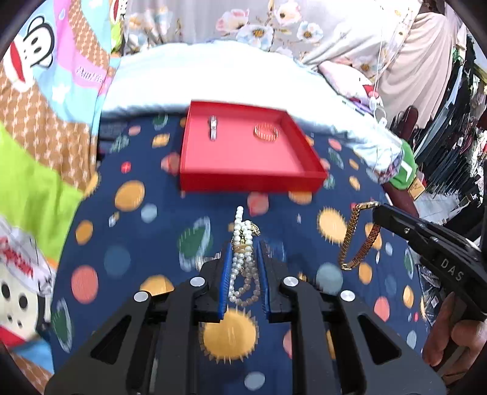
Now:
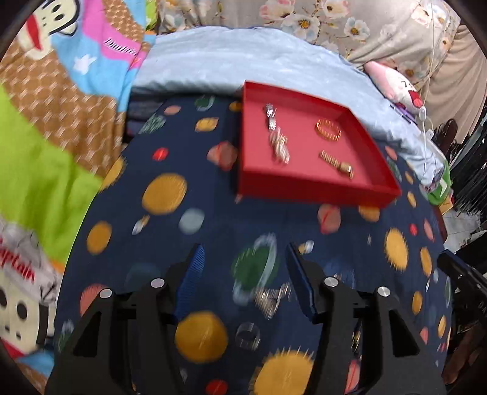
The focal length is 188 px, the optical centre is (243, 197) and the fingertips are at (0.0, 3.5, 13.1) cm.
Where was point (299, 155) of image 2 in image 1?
[234, 156]
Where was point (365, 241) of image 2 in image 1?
[295, 220]
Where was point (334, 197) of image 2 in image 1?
[265, 186]
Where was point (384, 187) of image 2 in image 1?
[313, 173]
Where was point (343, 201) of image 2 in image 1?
[274, 188]
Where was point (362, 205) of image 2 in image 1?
[293, 190]
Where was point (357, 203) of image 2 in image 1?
[287, 189]
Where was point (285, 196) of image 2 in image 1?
[218, 188]
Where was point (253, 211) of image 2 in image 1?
[194, 202]
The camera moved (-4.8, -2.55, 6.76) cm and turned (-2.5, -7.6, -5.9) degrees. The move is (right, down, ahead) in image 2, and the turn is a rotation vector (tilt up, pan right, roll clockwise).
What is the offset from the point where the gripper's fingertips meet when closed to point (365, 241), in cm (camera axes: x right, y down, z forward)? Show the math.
In image 1: (295, 220)
Lens distortion: too large to triangulate
Depth by eye ≈ 20.8 cm
Right of the camera ≈ 16.3 cm
Down from the camera ≈ 5.9 cm
Offset = (right, down, depth) - fingertips = (16.3, 5.9, 20.8) - (0.0, 3.5, 13.1) = (16.3, 2.4, 7.7) cm
Between the fingers? no
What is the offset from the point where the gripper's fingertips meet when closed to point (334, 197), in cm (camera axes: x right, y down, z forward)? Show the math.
In image 1: (265, 186)
Lens distortion: too large to triangulate
Depth by eye ≈ 21.4 cm
Right of the camera ≈ 11.3 cm
Down from the camera ≈ -0.1 cm
Offset = (right, down, depth) - fingertips = (11.3, -0.1, 21.4) - (0.0, 3.5, 13.1) = (11.3, -3.6, 8.3) cm
Between the fingers? no
